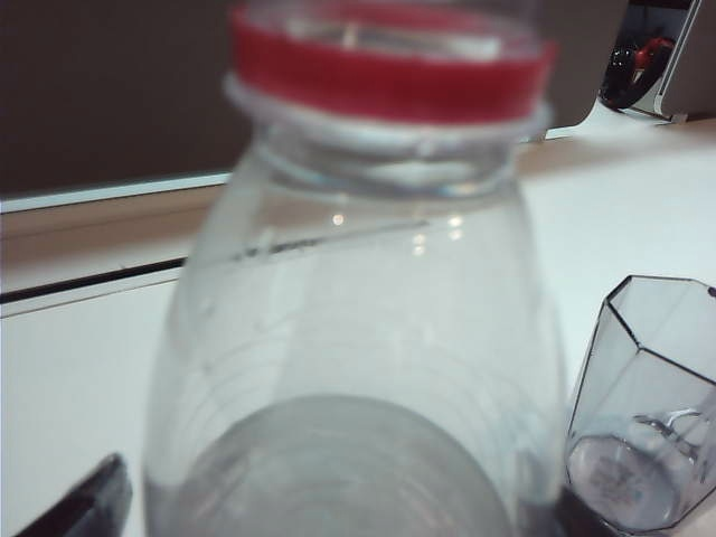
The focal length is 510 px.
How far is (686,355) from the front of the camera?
25.0cm

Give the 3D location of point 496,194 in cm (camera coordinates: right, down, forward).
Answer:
(14.9, -8.8, 58.7)

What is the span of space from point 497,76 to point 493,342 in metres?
0.421

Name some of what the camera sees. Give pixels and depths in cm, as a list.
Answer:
- bottle (359, 335): 35.7 cm

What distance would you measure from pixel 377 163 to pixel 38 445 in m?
0.413

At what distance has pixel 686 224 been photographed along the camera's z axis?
56.5cm

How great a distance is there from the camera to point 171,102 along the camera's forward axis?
1.472ft

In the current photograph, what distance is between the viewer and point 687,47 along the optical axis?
0.817m

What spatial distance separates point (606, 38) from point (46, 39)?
2.202 feet

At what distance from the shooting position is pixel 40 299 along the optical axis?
347mm

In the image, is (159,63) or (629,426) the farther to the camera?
(159,63)

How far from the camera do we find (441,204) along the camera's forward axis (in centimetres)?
53.7

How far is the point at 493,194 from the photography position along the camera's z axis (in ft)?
1.922

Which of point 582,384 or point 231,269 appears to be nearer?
point 582,384

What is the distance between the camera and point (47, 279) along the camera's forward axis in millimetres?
366

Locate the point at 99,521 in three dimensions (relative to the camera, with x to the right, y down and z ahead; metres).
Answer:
(-0.049, 0.046, 0.093)

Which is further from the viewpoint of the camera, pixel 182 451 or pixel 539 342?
pixel 539 342

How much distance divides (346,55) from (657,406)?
437 mm
